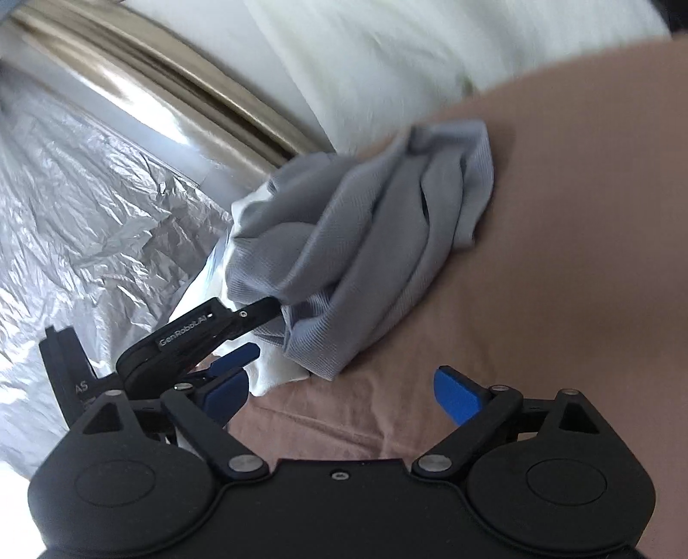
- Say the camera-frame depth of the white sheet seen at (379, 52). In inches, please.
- 19.9 inches
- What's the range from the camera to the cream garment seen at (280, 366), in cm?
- 33.2 centimetres
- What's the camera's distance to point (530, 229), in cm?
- 22.7 centimetres
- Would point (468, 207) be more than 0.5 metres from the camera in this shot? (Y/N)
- N
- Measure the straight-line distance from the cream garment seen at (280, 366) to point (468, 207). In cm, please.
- 24.4 centimetres
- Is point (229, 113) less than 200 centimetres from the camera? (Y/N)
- Y
